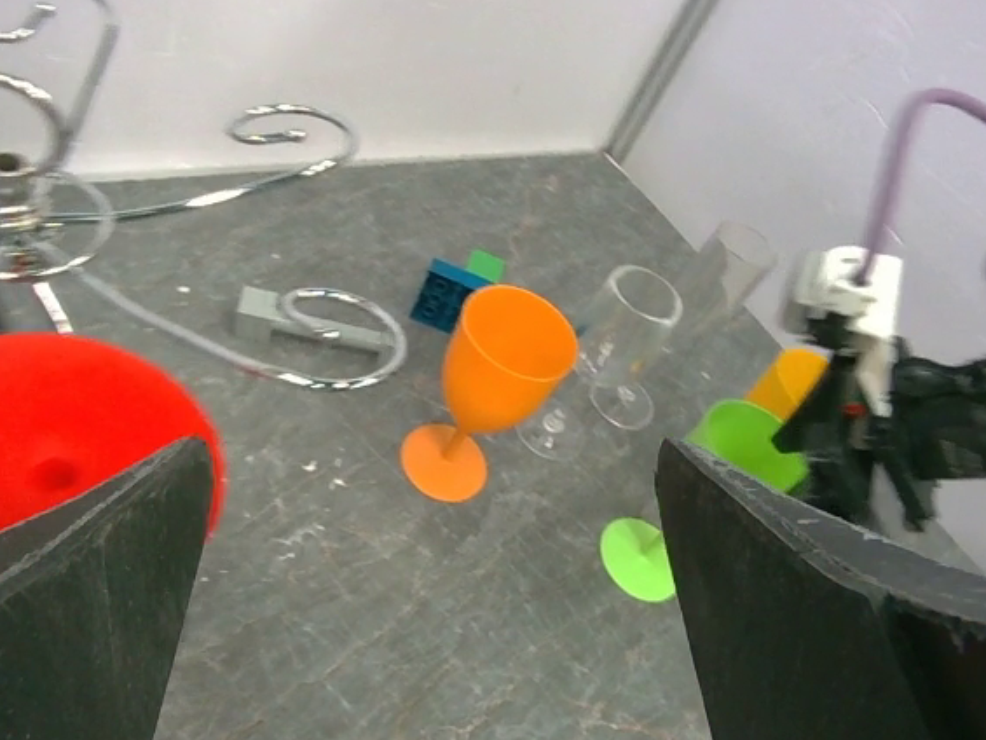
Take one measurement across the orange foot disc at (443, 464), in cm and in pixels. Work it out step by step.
Actual size ≈ 7.3 cm
Opposite edges: (407, 439), (480, 490)
Apparent size = √((480 − 407)² + (490 − 439)²) = 89 px
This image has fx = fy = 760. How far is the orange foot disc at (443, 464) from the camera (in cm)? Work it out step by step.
Depth = focal length × actual size ÷ apparent size = 760 × 7.3 ÷ 89 = 62.3 cm
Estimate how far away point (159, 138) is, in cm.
74.1
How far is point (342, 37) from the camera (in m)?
0.755
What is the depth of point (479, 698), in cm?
50.9
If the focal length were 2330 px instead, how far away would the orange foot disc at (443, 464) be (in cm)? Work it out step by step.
Depth = focal length × actual size ÷ apparent size = 2330 × 7.3 ÷ 89 = 191.1 cm
